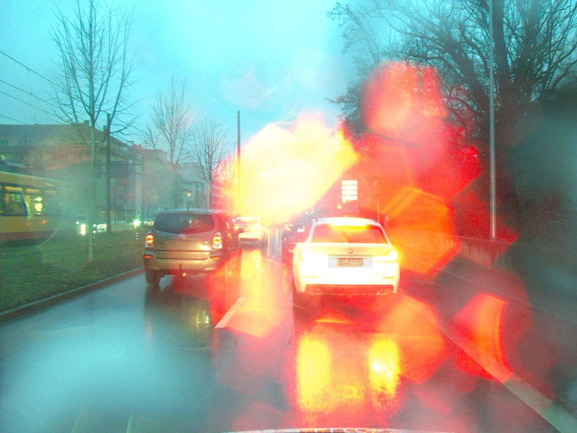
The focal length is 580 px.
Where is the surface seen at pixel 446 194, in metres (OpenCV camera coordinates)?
(6.42, -0.85, 23.35)

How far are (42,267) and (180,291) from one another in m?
6.33

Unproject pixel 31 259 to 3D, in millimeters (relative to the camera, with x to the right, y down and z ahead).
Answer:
(-7964, 1287, 18471)

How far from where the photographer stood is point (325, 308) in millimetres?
9045

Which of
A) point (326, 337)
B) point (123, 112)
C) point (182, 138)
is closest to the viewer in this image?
point (326, 337)

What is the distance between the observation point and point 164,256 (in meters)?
11.7

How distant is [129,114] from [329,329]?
31.9 ft

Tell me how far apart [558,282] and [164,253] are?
302 inches

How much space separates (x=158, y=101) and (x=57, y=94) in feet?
33.4

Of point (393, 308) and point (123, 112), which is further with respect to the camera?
point (123, 112)

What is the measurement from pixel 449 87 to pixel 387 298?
45.4 feet

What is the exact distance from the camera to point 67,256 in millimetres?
20155

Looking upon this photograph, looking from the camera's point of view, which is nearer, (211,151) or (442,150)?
(442,150)

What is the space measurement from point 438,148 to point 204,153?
46.6 feet

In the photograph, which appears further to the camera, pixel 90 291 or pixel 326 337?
pixel 90 291

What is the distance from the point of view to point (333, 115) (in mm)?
66643

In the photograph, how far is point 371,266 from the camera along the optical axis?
30.3 ft

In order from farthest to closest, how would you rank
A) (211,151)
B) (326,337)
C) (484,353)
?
(211,151)
(326,337)
(484,353)

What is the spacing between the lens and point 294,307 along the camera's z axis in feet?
30.0

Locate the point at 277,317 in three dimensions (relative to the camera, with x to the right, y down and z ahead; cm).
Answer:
(-18, 149, 905)

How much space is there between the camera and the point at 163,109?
1008 inches

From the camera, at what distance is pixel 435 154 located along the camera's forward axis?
96.6ft

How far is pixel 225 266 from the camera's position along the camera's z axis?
11855 millimetres
